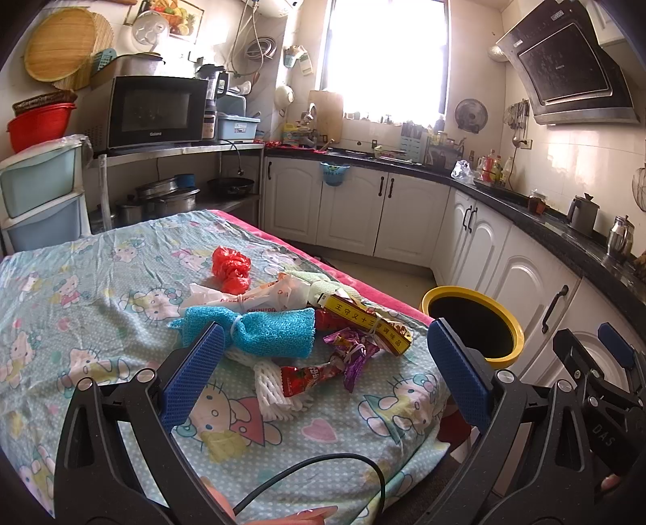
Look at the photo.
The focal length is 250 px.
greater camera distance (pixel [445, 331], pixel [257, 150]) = Pixel [257, 150]
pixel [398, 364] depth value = 29 centimeters
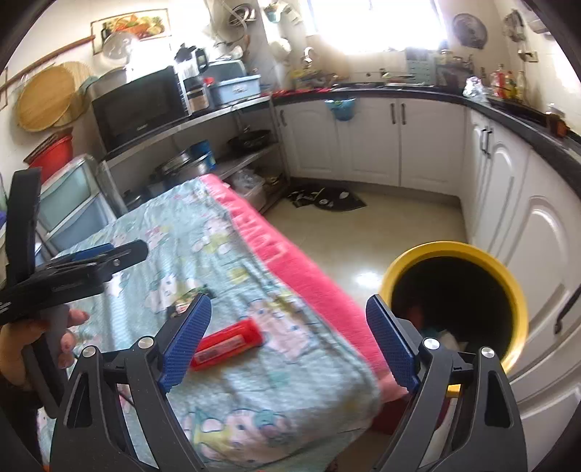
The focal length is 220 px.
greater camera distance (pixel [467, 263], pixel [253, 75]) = Pixel [253, 75]
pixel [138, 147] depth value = 72 centimeters
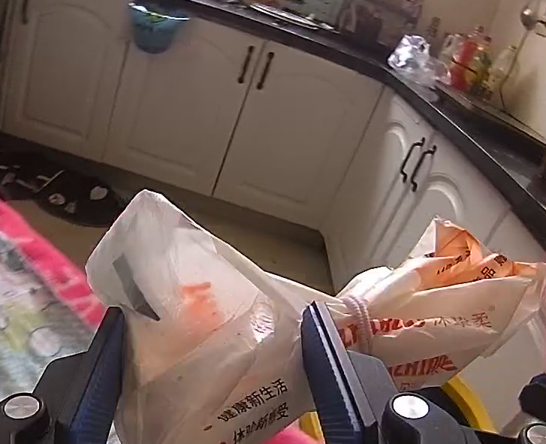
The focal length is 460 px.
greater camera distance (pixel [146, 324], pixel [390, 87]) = Pixel [390, 87]
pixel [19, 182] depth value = 139 centimeters
